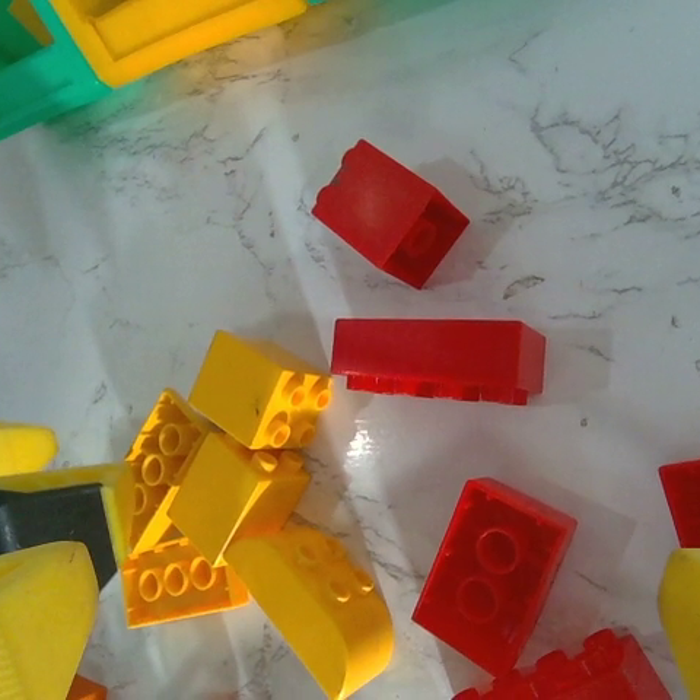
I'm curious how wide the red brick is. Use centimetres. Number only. 3.3
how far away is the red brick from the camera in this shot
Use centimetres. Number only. 16.7
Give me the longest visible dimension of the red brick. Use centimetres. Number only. 4.9
